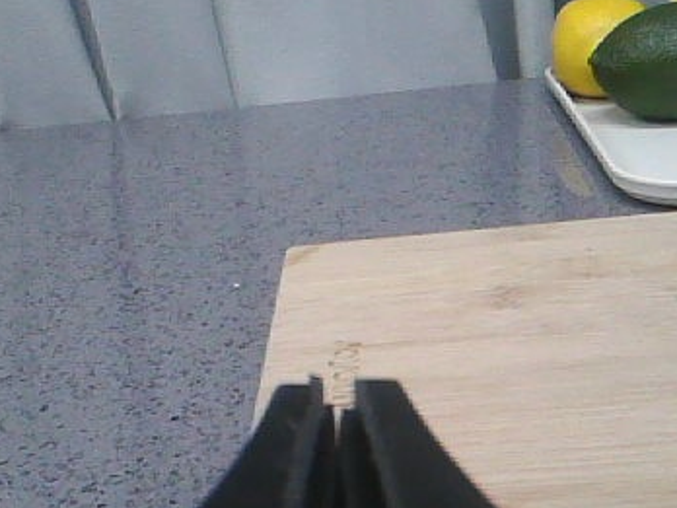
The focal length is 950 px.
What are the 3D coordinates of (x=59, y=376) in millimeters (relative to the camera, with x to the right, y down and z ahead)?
(-100, 44, 343)

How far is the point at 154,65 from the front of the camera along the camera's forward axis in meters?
0.675

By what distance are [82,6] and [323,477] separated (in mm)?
624

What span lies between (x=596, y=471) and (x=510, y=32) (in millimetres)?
493

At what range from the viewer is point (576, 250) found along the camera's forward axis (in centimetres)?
35.6

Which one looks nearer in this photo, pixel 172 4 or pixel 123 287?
pixel 123 287

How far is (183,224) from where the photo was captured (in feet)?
1.558

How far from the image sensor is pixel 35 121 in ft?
2.273

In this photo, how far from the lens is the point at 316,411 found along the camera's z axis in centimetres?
10.9

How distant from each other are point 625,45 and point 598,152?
81 millimetres

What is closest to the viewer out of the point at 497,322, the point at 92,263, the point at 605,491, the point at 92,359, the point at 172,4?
the point at 605,491

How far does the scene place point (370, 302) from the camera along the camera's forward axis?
332mm

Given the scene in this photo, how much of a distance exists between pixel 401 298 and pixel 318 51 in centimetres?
37.8

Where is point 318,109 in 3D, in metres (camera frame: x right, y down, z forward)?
(-0.014, -0.100, 0.658)

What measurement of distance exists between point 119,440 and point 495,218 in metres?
0.210

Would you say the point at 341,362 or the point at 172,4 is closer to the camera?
the point at 341,362

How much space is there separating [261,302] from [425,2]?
1.152ft

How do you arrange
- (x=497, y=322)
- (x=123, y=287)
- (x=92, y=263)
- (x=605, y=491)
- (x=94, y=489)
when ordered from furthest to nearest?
(x=92, y=263)
(x=123, y=287)
(x=497, y=322)
(x=94, y=489)
(x=605, y=491)

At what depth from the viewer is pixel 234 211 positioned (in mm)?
485

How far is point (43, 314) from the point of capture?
0.394 meters

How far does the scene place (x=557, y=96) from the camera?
0.585 m

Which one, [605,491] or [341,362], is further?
[341,362]

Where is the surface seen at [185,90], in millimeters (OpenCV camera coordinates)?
(-110, -118, 684)
